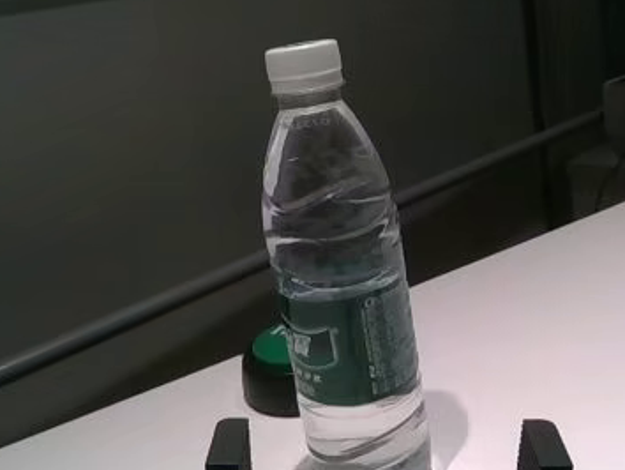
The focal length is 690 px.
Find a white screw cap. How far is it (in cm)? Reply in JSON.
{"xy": [302, 68], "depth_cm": 28.4}
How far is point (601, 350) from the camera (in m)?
0.45
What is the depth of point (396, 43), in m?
1.18
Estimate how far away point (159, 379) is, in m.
1.02
